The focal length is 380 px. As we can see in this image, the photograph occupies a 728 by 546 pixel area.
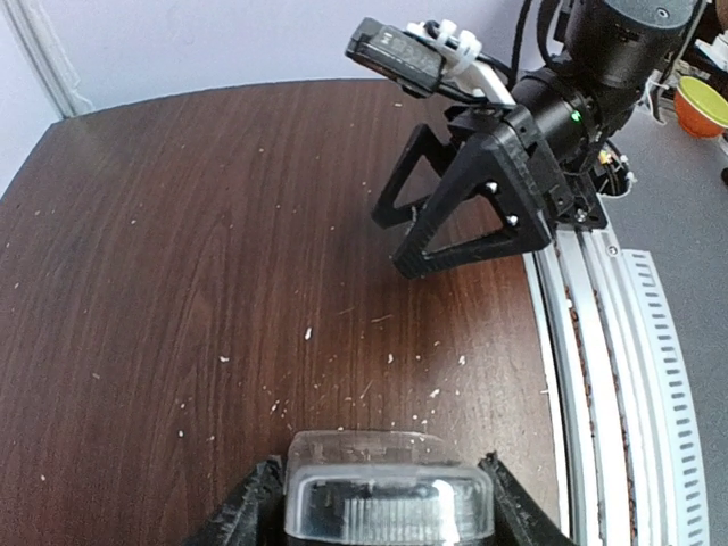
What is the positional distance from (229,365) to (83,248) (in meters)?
0.23

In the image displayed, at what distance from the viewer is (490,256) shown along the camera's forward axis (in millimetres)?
193

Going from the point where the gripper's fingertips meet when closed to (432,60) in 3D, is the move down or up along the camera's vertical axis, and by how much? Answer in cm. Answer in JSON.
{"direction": "up", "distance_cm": 16.9}

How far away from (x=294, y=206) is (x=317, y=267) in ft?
0.24

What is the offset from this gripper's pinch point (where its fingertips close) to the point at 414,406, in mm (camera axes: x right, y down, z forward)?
(27, 33, 165)

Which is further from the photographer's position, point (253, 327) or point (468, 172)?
point (253, 327)

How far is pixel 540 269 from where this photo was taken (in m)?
0.32

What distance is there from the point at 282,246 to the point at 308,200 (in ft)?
0.18

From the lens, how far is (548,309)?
0.30 m

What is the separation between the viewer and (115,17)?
386 millimetres

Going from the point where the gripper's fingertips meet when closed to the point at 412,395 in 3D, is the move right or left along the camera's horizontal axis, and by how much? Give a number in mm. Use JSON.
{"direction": "right", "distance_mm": 26}

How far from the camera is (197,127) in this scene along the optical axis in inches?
16.51

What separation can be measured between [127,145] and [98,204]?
0.10m

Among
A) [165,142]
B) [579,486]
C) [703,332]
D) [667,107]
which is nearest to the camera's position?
[579,486]

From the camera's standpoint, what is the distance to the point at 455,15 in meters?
0.43

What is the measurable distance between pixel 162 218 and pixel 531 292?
35.8 centimetres

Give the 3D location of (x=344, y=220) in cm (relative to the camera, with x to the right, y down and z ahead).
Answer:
(-2.8, -5.8, 34.1)

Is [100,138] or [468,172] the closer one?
[468,172]

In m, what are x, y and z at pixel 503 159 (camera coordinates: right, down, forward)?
(0.057, -0.056, 0.158)

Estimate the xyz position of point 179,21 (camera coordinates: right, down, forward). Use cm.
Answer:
(-28.5, -38.4, 41.6)

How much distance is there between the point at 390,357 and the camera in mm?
277

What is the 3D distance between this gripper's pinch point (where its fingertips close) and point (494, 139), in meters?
0.14

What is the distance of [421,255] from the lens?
192 mm

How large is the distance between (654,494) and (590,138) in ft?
0.88

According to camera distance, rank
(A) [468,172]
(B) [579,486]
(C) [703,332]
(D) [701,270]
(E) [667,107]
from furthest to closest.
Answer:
(E) [667,107]
(D) [701,270]
(C) [703,332]
(B) [579,486]
(A) [468,172]

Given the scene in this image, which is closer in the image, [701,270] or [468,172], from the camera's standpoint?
[468,172]

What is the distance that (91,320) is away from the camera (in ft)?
0.94
